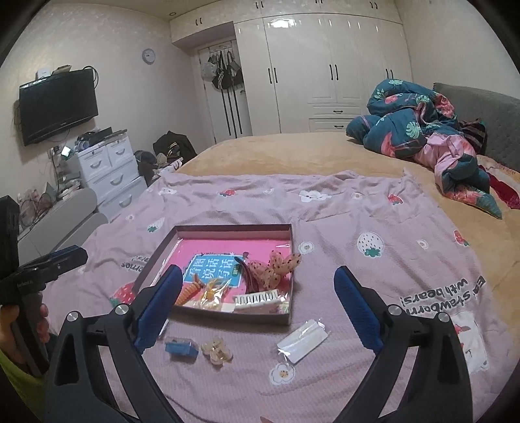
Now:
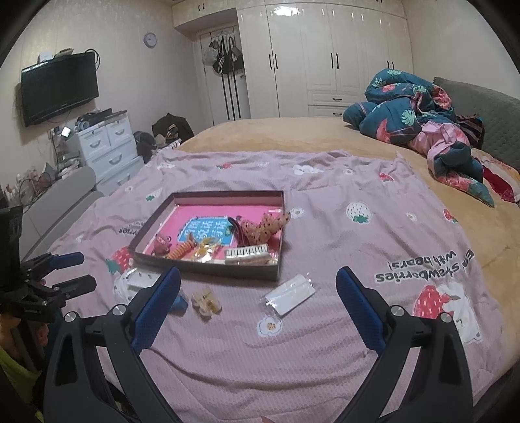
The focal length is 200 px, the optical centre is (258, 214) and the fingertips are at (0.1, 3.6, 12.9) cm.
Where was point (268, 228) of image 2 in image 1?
[277, 271]
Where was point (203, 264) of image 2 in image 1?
[212, 311]
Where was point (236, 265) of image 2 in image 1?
[246, 313]
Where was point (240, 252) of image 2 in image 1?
[250, 298]
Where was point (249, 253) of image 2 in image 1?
[259, 300]
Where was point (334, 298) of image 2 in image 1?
[347, 342]
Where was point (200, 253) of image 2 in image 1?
[208, 298]
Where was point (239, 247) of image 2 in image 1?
[247, 292]
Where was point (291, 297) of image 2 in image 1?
[304, 345]
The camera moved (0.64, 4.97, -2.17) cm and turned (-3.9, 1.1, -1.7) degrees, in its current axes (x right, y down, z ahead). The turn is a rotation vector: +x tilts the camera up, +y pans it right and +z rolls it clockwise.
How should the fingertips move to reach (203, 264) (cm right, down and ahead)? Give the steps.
Same point in image 1: (212, 311)
Lens distortion: too large to triangulate
Estimated depth ≈ 30.7 cm
Right of the camera ≈ -8.7 cm
Down from the camera ≈ 8.0 cm
From the fingertips = (right, down, depth) − fingertips = (-8.7, 8.0, 30.7) − (0.1, 3.6, 12.9) = (-8.8, 4.4, 17.8) cm
If I closed now, would that point be between the fingertips? no
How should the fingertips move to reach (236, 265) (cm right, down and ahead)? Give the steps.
Same point in image 1: (246, 313)
Lens distortion: too large to triangulate
Estimated depth ≈ 29.8 cm
Right of the camera ≈ -3.3 cm
Down from the camera ≈ 7.8 cm
From the fingertips = (right, down, depth) − fingertips = (-3.3, 7.8, 29.8) − (0.1, 3.6, 12.9) = (-3.4, 4.2, 16.9) cm
If I closed now, would that point be between the fingertips? no
